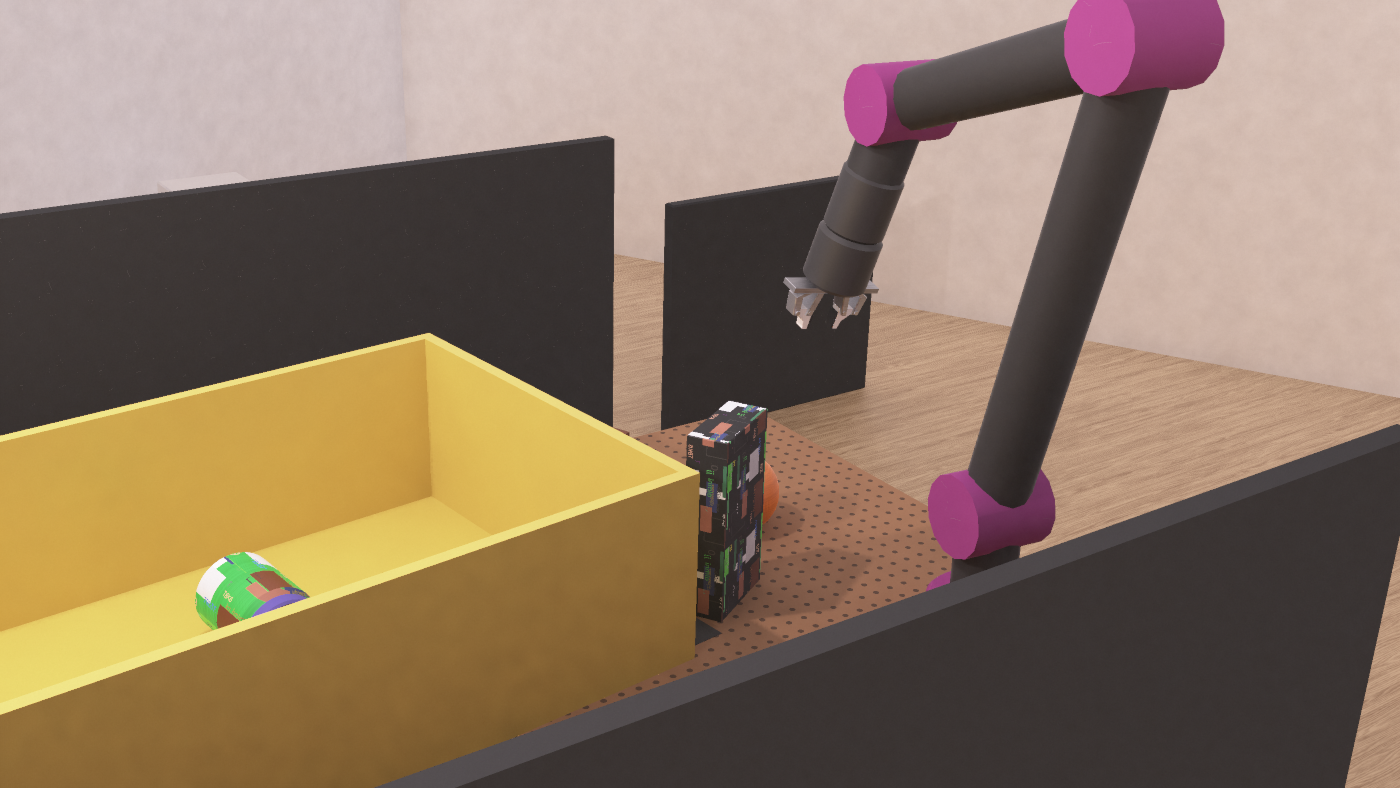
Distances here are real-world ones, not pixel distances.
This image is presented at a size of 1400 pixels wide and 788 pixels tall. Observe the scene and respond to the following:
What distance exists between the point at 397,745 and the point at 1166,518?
554 mm

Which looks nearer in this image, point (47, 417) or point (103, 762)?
point (103, 762)

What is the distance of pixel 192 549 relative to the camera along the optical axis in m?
1.413

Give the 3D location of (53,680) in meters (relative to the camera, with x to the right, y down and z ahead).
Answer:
(-0.512, 0.227, 1.251)

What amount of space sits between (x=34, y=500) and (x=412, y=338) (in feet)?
1.219

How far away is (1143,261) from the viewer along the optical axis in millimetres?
4382

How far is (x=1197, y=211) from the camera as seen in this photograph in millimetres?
4269

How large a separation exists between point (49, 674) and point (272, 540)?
255 millimetres

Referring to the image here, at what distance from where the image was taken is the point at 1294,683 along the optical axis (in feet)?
3.767

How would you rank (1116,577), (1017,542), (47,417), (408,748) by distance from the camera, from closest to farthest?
(1116,577) → (408,748) → (1017,542) → (47,417)

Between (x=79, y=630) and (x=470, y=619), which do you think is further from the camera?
(x=79, y=630)

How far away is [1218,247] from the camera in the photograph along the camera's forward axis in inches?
168.30

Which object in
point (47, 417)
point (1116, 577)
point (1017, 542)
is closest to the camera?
point (1116, 577)

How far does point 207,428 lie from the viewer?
4.546ft

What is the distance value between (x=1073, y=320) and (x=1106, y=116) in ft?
0.542

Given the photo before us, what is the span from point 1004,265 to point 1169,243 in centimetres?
47.4

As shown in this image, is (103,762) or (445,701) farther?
(445,701)

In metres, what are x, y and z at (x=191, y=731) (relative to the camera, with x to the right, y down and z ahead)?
(-0.325, 0.215, 1.008)

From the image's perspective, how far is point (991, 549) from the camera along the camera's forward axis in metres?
1.302

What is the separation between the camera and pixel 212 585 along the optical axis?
1.281m

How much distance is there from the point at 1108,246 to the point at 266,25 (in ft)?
13.197

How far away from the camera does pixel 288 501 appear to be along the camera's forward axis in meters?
1.464

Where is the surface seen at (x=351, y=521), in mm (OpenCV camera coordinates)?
(-335, 123, 1517)
